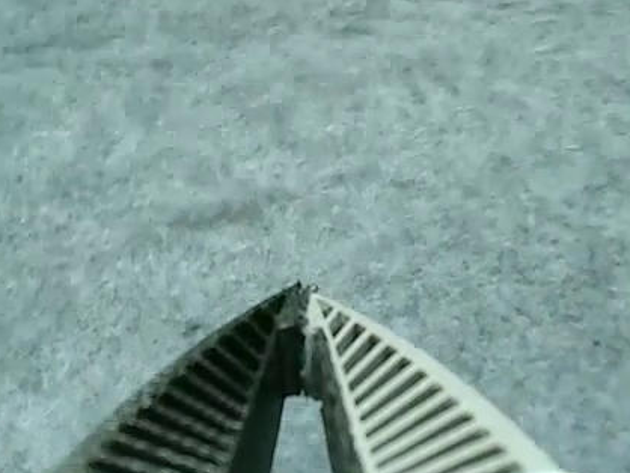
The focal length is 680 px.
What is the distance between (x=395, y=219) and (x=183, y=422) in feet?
0.263

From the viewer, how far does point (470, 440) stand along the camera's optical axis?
0.090 m

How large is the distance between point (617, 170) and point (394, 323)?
0.062 meters

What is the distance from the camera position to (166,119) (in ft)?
0.590

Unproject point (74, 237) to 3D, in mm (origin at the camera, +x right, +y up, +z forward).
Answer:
(-61, 0, 175)

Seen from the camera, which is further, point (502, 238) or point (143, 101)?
point (143, 101)

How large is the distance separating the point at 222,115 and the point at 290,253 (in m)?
0.043

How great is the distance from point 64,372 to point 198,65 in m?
0.085

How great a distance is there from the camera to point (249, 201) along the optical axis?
16.9 centimetres

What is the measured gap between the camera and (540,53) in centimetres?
16.4

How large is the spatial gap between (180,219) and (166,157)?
0.018m

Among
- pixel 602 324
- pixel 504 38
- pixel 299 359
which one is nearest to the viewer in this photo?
pixel 299 359

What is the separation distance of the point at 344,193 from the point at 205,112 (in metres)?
0.044

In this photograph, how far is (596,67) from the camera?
0.524 ft

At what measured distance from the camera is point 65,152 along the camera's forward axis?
18.4 cm

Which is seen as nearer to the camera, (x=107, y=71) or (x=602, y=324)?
(x=602, y=324)

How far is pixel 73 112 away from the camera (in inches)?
7.36

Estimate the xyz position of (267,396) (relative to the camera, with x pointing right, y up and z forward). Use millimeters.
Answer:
(-7, -25, 110)

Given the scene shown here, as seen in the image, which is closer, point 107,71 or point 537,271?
point 537,271

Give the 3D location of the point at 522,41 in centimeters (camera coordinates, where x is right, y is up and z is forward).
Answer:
(5.2, 4.9, 16.6)

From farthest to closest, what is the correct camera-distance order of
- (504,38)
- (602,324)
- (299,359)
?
(504,38), (602,324), (299,359)

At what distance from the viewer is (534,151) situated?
0.158 m

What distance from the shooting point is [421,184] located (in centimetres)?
16.1
